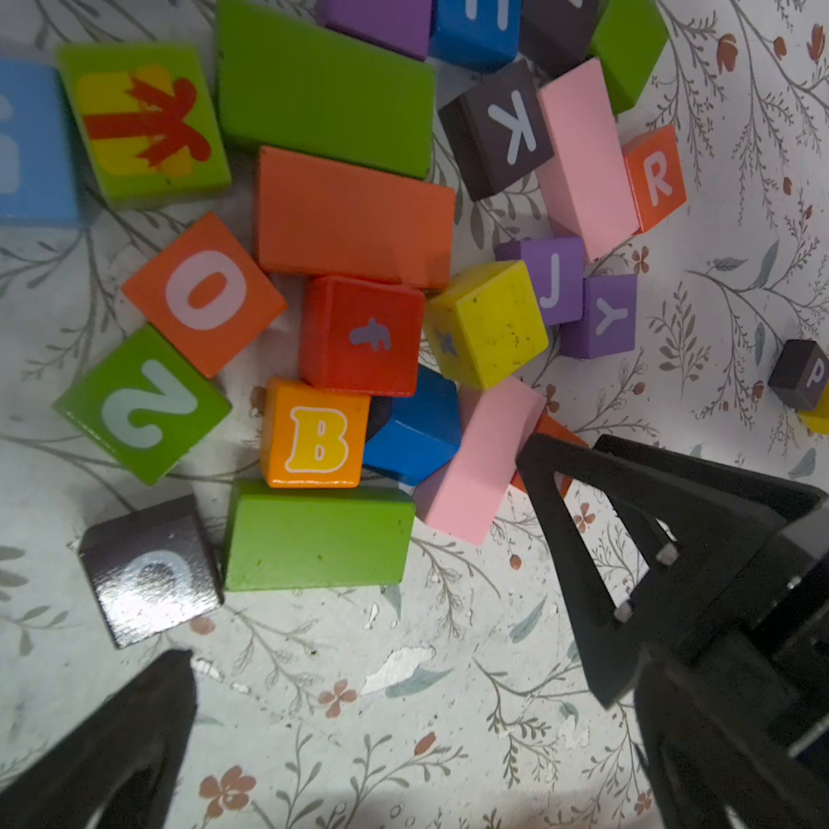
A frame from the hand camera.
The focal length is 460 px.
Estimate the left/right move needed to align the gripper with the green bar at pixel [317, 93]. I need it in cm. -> left by 3 centimetres
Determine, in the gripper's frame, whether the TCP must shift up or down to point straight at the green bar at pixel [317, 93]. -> up
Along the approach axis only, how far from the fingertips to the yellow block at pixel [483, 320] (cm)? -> 8 centimetres
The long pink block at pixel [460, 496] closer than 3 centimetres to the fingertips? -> no
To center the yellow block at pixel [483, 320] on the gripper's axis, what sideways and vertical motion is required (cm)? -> right by 2 centimetres / up by 5 centimetres
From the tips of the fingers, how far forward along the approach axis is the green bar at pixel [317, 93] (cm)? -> 8 centimetres
